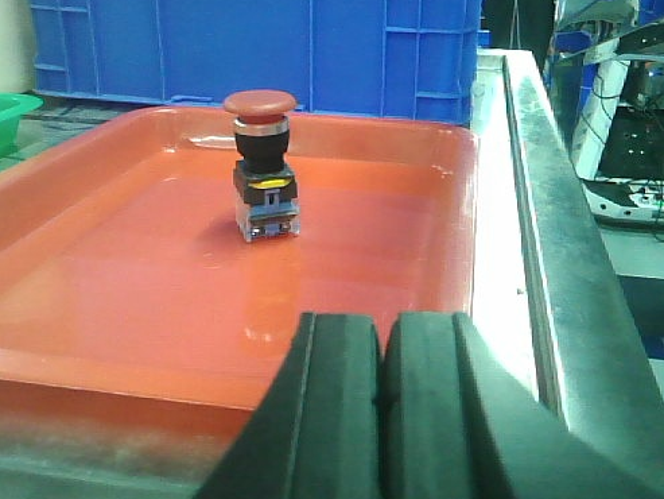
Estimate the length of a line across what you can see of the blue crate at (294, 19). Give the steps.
Actual span ≈ 40.0 cm
Opposite edges: (33, 9), (478, 27)
Span in the image = sqrt((478 - 33)^2 + (27 - 9)^2) = 445 px
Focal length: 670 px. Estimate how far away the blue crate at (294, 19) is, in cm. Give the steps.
Distance from the camera = focal length * actual span / span in the image = 670 * 40.0 / 445 = 60.2 cm
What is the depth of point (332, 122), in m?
0.492
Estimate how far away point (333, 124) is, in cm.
49.1
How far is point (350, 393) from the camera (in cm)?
8.8
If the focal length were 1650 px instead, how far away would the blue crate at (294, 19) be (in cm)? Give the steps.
Distance from the camera = focal length * actual span / span in the image = 1650 * 40.0 / 445 = 148.3 cm
